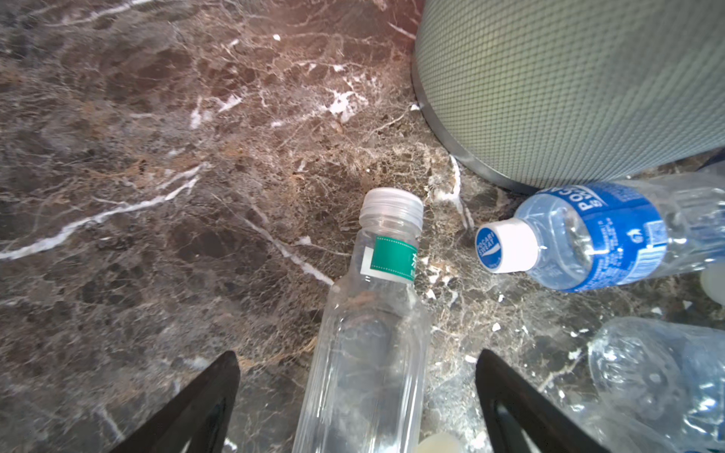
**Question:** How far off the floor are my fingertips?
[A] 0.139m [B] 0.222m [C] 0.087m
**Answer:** C

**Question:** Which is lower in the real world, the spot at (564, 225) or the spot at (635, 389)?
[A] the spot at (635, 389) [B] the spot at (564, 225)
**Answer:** A

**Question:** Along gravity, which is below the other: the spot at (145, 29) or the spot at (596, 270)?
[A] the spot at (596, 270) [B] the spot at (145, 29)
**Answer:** B

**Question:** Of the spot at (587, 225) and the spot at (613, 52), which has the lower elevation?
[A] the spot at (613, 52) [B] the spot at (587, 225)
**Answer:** B

